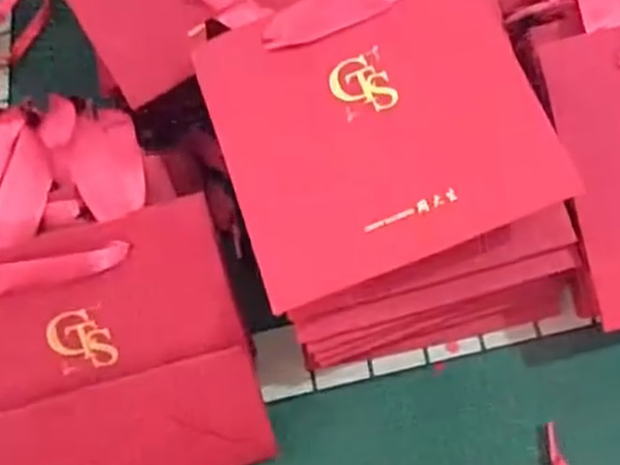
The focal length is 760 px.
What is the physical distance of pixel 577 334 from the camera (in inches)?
15.83

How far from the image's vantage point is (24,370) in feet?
1.197

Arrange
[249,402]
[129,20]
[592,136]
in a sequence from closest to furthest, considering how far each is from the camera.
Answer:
1. [592,136]
2. [249,402]
3. [129,20]

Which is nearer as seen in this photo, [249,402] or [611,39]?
[611,39]

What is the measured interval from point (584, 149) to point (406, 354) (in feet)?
0.481

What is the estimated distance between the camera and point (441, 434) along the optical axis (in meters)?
0.398

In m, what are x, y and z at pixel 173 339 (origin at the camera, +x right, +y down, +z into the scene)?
(-0.064, 0.050, 0.368)

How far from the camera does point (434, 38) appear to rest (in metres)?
0.343

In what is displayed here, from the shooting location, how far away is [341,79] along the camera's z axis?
0.348 m

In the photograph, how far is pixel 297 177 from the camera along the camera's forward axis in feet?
1.114

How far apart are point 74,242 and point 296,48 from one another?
5.33 inches

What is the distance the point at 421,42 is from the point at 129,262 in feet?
0.553

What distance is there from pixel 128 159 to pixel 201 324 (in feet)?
0.278

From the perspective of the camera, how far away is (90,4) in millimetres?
432

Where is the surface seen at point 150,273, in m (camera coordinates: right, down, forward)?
(-0.073, 0.018, 0.360)

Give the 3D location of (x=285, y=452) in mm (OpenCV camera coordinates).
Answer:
(-11, 111, 394)

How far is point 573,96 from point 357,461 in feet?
0.691

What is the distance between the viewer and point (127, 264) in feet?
1.177

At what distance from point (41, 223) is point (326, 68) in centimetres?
14.9

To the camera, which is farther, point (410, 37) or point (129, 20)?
point (129, 20)

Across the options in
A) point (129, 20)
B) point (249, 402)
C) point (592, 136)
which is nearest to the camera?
point (592, 136)

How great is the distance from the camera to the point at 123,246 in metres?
0.357
